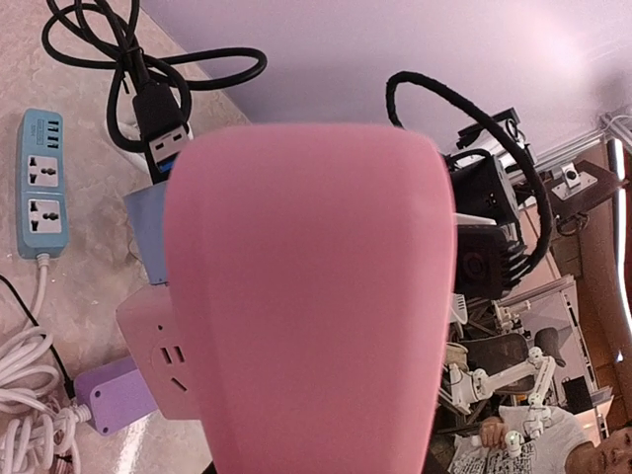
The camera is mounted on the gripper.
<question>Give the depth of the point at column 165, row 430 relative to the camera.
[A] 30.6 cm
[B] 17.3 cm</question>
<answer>[A] 30.6 cm</answer>
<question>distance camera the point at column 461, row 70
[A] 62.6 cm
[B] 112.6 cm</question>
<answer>[A] 62.6 cm</answer>
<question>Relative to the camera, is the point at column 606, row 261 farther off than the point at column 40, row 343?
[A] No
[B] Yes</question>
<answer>[B] Yes</answer>
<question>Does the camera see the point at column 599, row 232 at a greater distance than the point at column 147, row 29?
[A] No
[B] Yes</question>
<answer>[B] Yes</answer>
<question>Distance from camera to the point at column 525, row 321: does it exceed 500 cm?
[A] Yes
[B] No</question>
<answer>[B] No</answer>
